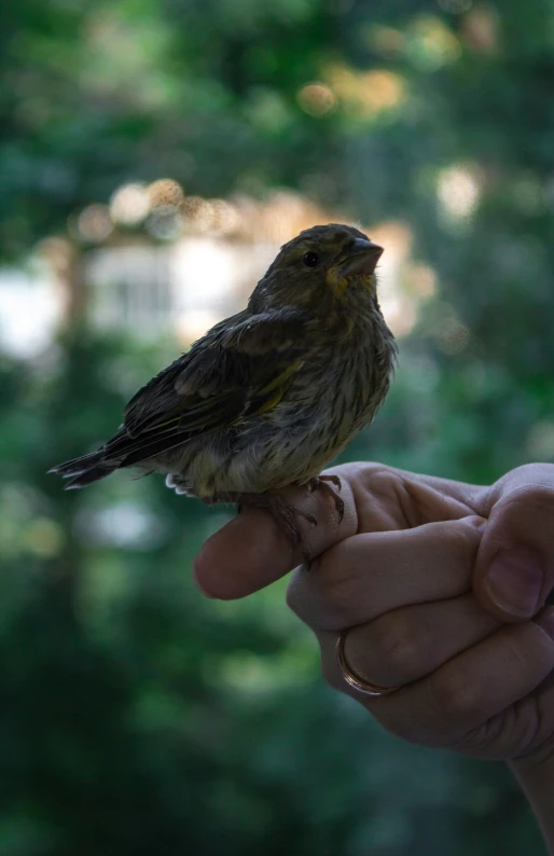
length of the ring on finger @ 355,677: 19 mm.
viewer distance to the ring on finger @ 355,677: 392 mm.
